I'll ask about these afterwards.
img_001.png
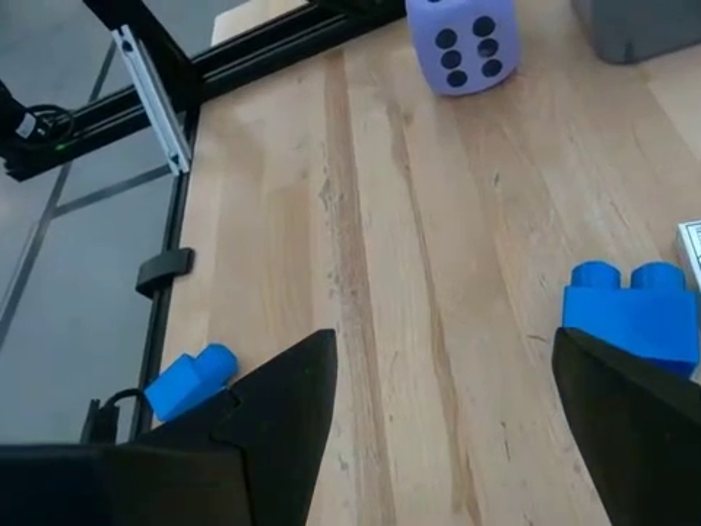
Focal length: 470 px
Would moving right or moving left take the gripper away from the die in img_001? Left
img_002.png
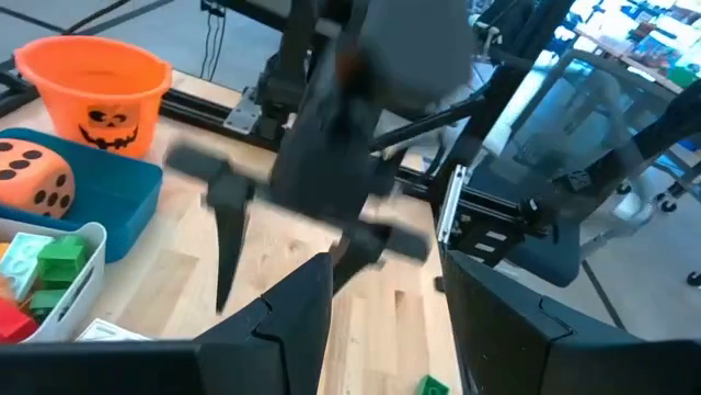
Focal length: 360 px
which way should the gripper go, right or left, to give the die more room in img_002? Right
